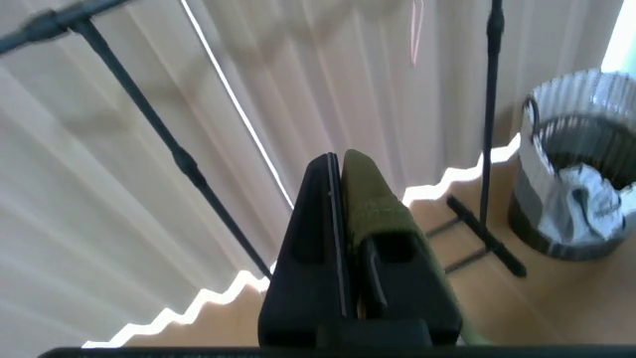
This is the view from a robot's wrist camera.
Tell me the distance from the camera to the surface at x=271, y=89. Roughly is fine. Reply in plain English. The camera is 91 centimetres from the surface at x=271, y=89.
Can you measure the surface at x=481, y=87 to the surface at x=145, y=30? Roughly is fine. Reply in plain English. ~103 centimetres
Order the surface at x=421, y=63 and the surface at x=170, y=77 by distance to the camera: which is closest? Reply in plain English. The surface at x=170, y=77, by the look of it.
